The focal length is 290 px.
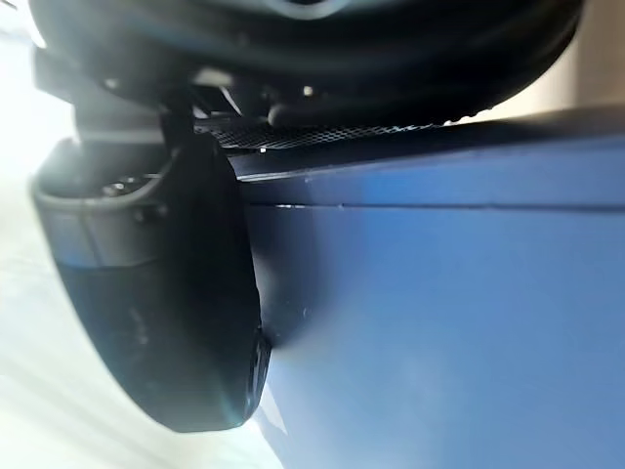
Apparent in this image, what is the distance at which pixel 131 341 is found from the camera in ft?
0.202

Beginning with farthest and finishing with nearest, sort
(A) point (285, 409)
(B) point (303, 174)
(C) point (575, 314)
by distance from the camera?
(A) point (285, 409), (B) point (303, 174), (C) point (575, 314)

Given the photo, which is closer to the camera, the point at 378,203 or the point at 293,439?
the point at 378,203

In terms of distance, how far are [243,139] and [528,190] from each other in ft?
0.215

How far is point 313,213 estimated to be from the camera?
65 millimetres

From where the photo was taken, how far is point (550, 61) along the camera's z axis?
6.2 cm

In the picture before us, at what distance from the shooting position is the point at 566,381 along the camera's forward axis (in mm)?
46

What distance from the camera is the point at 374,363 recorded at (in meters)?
0.079

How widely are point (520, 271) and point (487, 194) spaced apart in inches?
0.50

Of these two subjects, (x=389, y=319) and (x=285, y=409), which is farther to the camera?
(x=285, y=409)

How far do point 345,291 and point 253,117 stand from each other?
4.6 centimetres

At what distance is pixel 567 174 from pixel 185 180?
59 mm

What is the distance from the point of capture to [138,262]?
0.053m

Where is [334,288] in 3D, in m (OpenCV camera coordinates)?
(0.004, 0.013, 0.074)

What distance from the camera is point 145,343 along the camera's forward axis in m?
0.061

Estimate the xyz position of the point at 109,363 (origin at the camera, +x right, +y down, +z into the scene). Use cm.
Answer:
(-4.6, 2.8, 6.5)

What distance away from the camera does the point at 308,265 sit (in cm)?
7.5

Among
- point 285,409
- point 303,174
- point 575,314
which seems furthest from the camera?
point 285,409

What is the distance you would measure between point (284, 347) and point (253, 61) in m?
0.084

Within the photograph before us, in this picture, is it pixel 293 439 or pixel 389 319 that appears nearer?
pixel 389 319

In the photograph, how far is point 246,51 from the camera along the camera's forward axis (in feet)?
0.155

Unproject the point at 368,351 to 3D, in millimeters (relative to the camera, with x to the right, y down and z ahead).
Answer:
(13, 30, 77)
